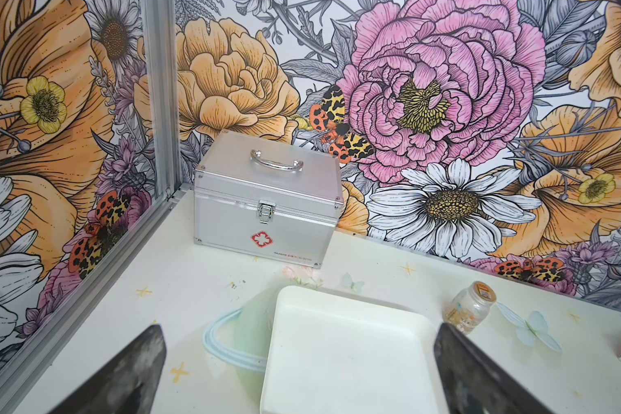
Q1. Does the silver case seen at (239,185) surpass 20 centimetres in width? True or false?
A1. True

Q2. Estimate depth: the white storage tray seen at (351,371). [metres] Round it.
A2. 0.41 metres.

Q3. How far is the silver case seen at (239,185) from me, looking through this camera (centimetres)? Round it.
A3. It's roughly 45 centimetres from the lens.

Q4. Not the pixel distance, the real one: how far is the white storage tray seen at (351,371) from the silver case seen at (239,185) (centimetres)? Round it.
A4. Somewhere around 32 centimetres.

